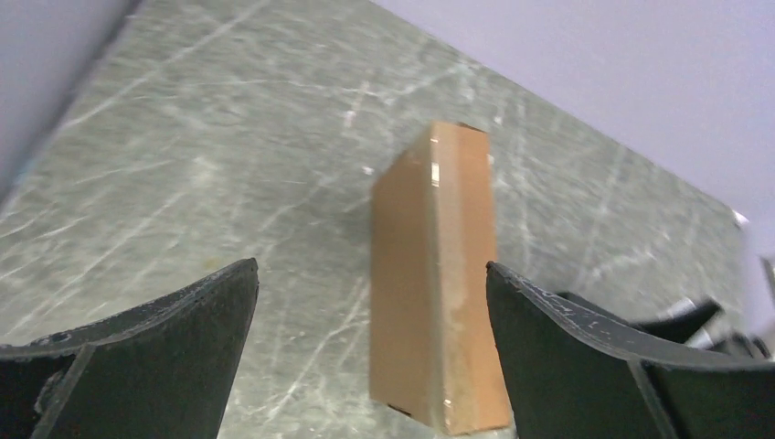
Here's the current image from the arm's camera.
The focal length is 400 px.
### Estimate the straight-line distance from the gripper tips to the box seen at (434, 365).
about 19.5 cm

